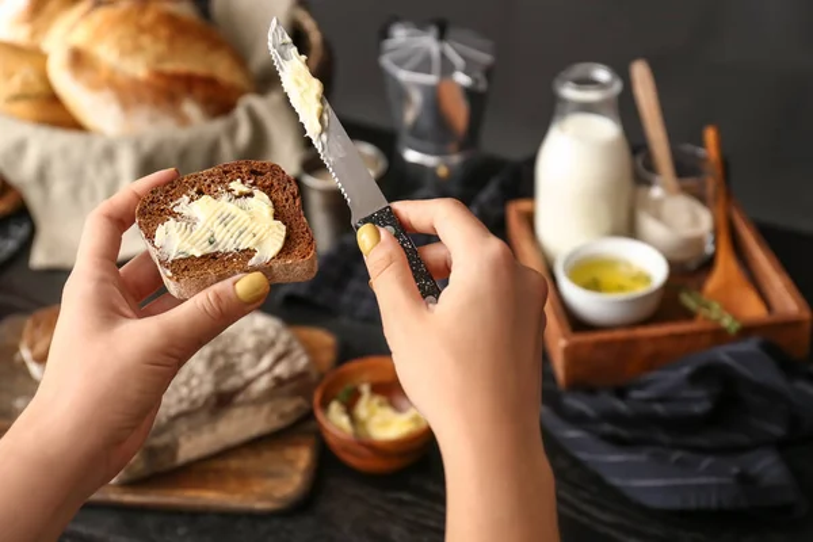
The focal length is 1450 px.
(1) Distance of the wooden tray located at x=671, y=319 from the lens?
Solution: 1.26 meters
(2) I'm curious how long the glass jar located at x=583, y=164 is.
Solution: 0.16 meters
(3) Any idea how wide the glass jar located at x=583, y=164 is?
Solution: 0.08 meters
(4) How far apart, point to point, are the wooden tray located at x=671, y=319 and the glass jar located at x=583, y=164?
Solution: 0.16 meters
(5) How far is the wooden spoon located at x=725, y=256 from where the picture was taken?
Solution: 1.28 meters
